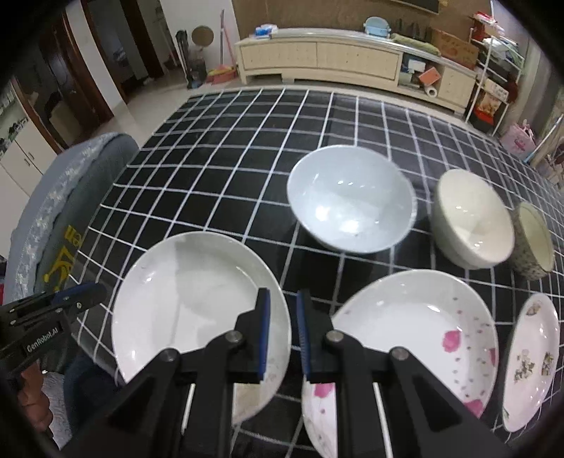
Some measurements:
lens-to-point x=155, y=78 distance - 220.8 centimetres
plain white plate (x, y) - x=189, y=296
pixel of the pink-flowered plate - x=416, y=324
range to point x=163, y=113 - 140.7 centimetres
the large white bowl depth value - 22.0 centimetres
